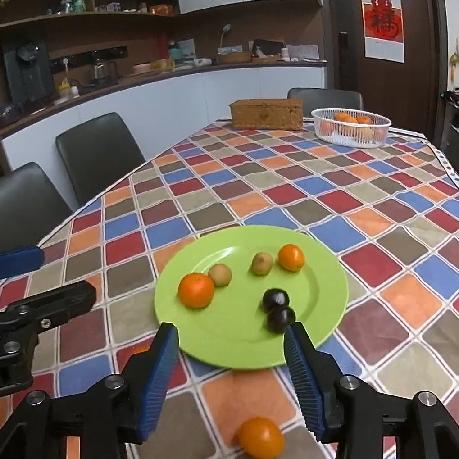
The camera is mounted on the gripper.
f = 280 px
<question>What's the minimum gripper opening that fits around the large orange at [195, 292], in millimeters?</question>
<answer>39 mm</answer>
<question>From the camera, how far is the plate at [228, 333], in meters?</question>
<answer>0.276 m</answer>
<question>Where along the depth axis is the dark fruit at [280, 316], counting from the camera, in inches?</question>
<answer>10.2 in</answer>
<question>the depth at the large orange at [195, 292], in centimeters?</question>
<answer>29.0 cm</answer>
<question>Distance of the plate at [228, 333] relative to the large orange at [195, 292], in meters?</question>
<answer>0.054 m</answer>
